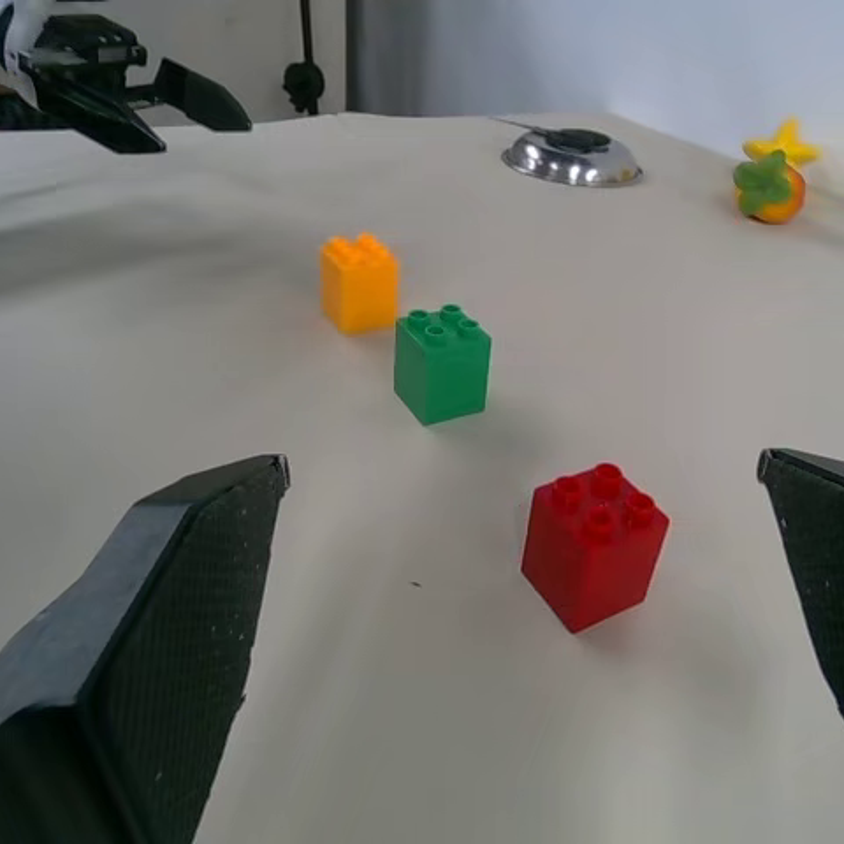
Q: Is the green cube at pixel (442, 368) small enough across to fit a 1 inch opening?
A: No
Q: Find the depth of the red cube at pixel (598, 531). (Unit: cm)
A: 20.7 centimeters
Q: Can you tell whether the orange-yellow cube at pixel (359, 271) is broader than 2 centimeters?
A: Yes
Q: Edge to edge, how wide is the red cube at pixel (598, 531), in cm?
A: 5.0 centimeters
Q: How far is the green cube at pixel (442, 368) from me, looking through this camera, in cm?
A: 29.6 centimeters
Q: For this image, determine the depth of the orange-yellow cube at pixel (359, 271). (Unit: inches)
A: 13.8 inches
